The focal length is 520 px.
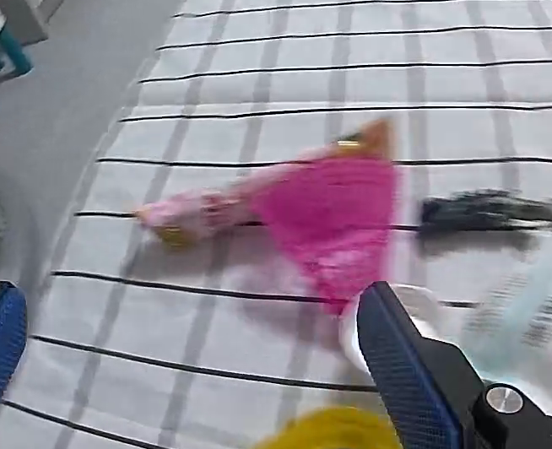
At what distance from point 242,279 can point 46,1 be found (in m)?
1.510

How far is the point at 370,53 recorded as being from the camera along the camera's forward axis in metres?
0.317

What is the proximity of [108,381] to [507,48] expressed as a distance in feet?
0.976

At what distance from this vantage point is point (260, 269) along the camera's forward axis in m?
0.245

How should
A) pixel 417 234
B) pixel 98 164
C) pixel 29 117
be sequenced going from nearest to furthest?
1. pixel 417 234
2. pixel 98 164
3. pixel 29 117

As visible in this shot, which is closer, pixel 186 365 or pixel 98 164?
pixel 186 365

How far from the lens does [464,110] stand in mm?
273

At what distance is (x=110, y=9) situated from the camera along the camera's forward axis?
1379mm

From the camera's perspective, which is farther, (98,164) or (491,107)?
(98,164)

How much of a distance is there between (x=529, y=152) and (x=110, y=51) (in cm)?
121.4

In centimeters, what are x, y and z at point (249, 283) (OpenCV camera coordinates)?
(-1.2, 2.7, 24.2)

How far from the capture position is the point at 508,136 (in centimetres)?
25.6

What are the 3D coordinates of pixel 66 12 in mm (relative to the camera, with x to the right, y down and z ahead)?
(-655, -672, 1450)

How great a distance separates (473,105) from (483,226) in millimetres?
82

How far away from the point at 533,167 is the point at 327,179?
0.114m

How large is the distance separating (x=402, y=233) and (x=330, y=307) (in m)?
0.050

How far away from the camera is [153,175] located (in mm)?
293

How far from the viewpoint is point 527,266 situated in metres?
0.189

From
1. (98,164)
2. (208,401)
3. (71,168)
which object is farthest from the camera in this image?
(71,168)

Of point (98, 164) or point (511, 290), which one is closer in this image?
point (511, 290)

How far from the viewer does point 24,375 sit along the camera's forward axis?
231 millimetres

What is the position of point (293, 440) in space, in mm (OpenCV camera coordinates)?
(8, 79, 179)

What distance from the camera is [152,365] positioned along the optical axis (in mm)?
226
